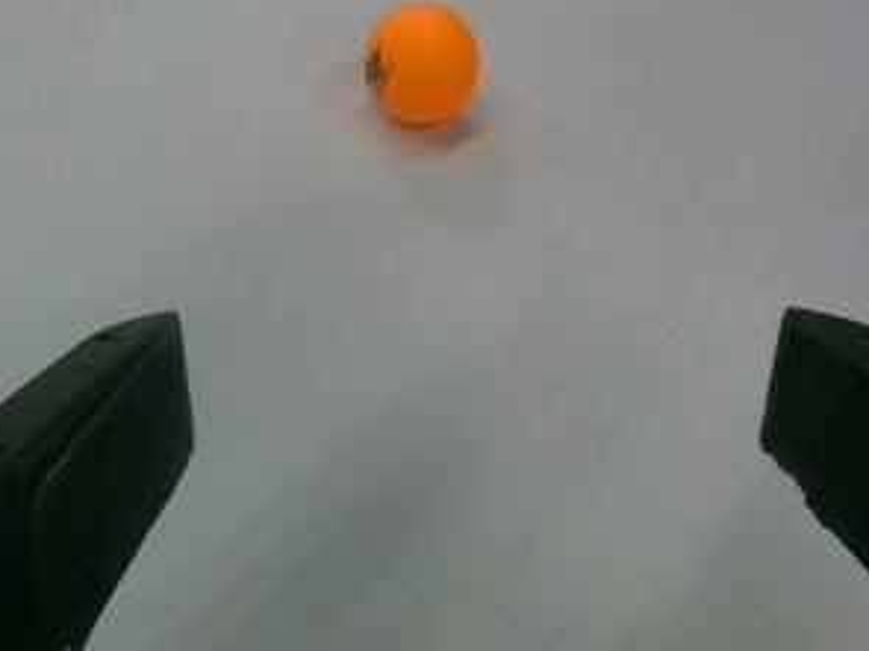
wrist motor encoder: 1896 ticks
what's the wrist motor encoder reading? the wrist motor encoder reads 1896 ticks.
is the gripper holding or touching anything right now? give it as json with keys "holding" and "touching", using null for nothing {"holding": null, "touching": null}
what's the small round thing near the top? an orange ball with a dark printed mark
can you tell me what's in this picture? an orange ball with a dark printed mark sits on a plain pale grey surface, with two dark gripper fingers at the left and right edges.
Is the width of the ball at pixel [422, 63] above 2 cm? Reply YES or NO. YES
